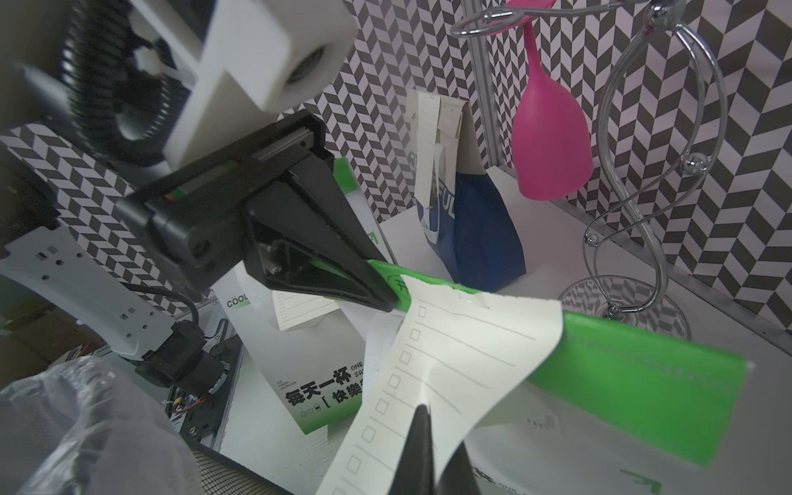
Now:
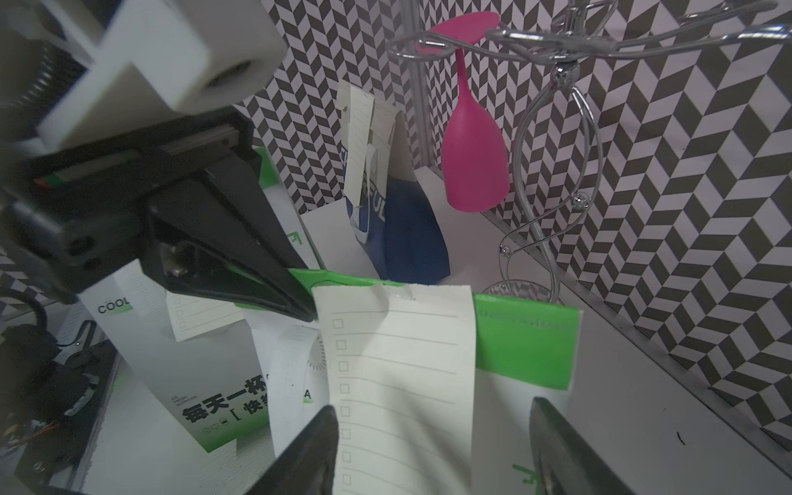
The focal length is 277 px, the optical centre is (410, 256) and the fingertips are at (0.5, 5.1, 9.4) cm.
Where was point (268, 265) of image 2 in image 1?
[349, 258]
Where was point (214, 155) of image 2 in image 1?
[295, 157]
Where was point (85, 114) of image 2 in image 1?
[194, 131]
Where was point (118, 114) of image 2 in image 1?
[219, 126]
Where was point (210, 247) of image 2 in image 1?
[299, 244]
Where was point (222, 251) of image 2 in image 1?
[309, 246]
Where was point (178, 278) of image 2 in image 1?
[274, 275]
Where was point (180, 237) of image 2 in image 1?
[274, 236]
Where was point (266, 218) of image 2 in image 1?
[345, 213]
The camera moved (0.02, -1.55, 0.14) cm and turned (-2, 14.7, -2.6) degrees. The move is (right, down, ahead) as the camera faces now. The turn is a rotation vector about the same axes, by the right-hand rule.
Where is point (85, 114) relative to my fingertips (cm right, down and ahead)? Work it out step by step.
In image 1: (194, 131)
Lens distortion: small
Without the rotation = (194, 131) rotated by (2, -14.7, 2.6) degrees = (49, 64)
Parallax in y = 64 − 114 = -50 px
Pixels from centre = 64 − 256 = -192 px
Depth = (focal length × move down − pixels from centre × move ahead) / parallax = (277 × (-1.55) − (-192) × 0.14) / (-50) = (-429.35 − (-26.88)) / (-50) = -402.47 / (-50) = 8.0 cm
Right of the camera ≈ -9.4 cm
Down from the camera ≈ -3.9 cm
Offset = (right, down, depth) − fingertips = (-9.4, -3.9, 8.0) − (0.5, 5.1, 9.4) = (-9.9, -9.0, -1.4) cm
Would closing now pinch that exact spot? no
